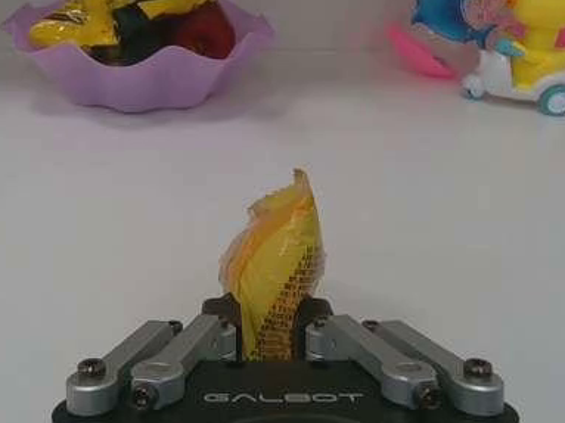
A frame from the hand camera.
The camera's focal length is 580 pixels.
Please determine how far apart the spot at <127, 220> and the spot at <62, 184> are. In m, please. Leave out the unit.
0.056
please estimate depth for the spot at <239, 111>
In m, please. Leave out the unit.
0.452
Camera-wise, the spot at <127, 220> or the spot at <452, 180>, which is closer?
spot at <127, 220>
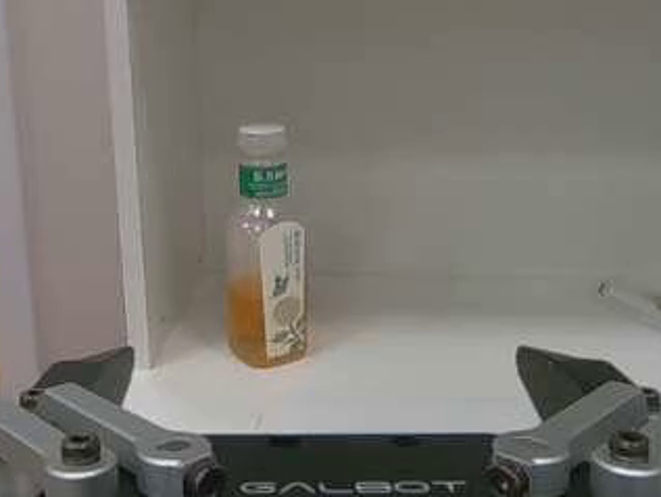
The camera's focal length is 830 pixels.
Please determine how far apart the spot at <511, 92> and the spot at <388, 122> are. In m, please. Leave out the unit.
0.130
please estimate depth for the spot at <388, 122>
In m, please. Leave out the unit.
0.869
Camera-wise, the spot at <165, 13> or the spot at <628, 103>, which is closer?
spot at <165, 13>
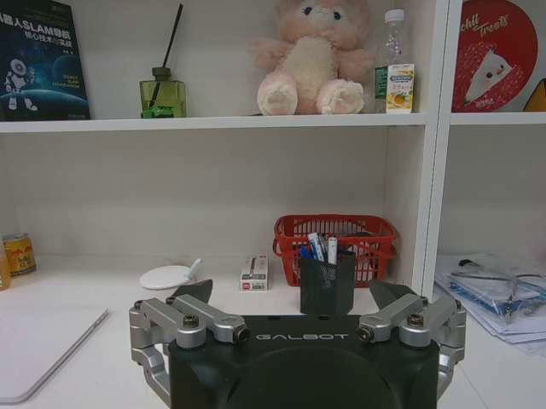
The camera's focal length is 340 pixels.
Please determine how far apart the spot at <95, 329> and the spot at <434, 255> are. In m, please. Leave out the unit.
0.598
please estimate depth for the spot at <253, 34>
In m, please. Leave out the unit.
0.745
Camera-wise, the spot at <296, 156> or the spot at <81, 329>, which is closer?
spot at <81, 329>
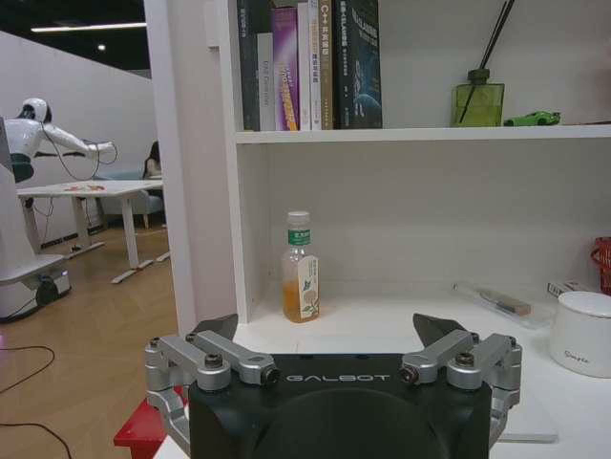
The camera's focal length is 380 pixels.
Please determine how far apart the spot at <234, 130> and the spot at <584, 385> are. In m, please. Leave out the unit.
0.634
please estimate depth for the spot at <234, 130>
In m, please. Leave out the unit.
0.619
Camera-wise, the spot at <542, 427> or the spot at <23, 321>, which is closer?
spot at <542, 427>
